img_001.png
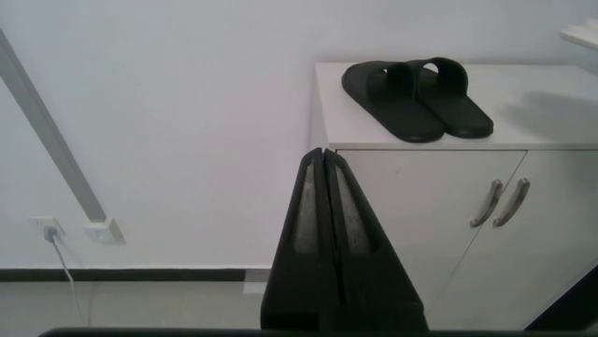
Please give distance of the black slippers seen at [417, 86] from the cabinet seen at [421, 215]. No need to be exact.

152 mm

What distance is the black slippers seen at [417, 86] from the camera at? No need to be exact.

348 mm

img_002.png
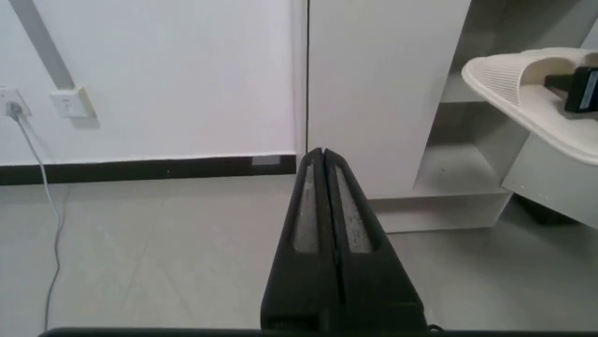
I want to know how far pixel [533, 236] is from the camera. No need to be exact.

646 mm

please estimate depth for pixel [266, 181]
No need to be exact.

743 mm

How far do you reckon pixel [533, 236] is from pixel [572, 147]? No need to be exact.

536 mm

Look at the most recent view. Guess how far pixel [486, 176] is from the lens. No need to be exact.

601 mm

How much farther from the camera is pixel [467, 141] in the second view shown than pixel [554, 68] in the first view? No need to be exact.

180 mm

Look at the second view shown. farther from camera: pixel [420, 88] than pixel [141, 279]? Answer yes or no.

no

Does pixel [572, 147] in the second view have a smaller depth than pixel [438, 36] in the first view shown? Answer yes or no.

yes

